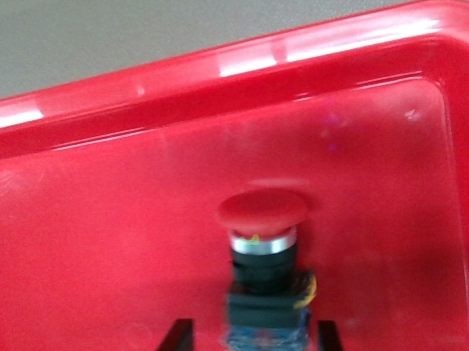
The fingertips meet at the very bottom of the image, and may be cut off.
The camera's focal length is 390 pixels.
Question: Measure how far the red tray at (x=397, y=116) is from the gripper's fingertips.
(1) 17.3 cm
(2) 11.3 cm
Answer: (2)

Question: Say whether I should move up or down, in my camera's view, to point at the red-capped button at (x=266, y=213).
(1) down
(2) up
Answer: (2)

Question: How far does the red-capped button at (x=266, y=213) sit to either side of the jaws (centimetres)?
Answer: right 0.5 cm

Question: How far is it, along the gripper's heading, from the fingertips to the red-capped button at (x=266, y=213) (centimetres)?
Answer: 0.8 cm

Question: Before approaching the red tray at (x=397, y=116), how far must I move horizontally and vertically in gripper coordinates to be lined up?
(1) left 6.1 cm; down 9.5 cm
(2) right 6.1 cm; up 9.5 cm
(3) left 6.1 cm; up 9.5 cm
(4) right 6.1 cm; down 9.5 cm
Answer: (2)

